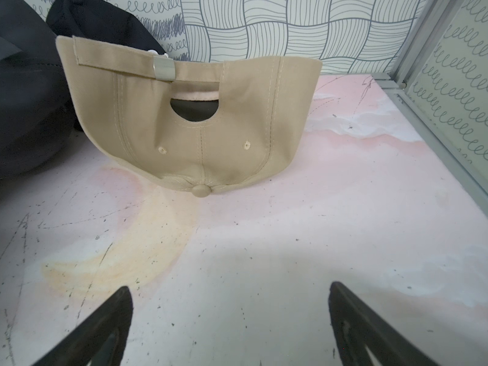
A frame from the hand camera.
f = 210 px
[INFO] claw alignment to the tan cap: left: 1.8 in and up: 1.2 in
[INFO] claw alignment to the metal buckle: left: 2.5 in and up: 3.4 in
